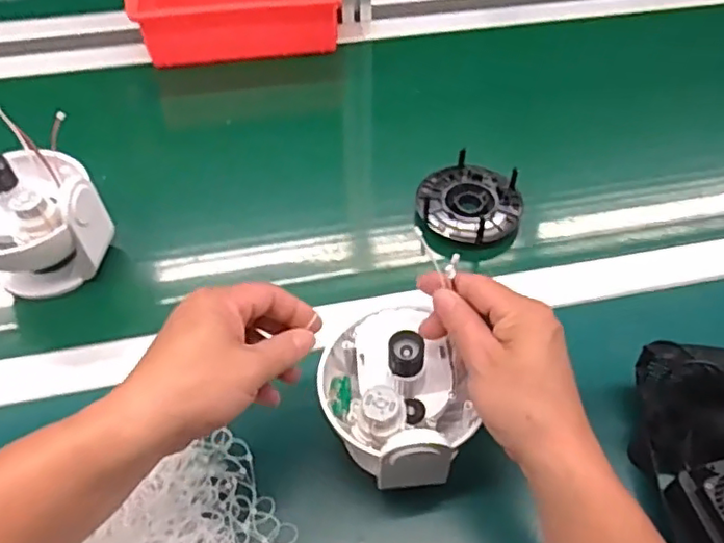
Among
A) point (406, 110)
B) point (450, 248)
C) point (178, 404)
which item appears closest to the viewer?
point (178, 404)

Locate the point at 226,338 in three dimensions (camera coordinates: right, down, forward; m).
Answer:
(-0.078, 0.039, 0.367)

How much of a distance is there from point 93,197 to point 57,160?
0.067 meters

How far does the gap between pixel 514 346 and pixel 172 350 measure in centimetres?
19.2

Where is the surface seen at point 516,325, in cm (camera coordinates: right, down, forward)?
(9.1, 3.1, 36.4)

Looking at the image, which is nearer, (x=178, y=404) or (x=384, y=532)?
(x=178, y=404)

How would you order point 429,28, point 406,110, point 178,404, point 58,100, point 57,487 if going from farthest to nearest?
point 406,110 → point 429,28 → point 58,100 → point 178,404 → point 57,487

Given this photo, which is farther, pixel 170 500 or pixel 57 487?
pixel 170 500

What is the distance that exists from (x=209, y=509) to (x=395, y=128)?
666 millimetres

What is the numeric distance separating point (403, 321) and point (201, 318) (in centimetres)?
14.9

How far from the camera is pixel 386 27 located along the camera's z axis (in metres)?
0.837

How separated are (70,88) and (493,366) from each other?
0.659 metres

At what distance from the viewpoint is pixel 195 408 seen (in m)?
0.348

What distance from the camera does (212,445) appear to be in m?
0.468

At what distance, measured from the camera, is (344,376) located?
0.449 meters

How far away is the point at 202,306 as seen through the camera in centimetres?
37.4

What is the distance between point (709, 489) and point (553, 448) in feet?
0.475

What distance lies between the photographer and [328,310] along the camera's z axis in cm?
54.5

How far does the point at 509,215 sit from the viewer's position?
594 millimetres

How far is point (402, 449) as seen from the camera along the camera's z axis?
38.3 centimetres

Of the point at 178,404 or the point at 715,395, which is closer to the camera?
the point at 178,404

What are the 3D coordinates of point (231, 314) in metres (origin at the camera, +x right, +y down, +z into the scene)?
(-0.077, 0.026, 0.379)

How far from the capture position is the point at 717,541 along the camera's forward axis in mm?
388
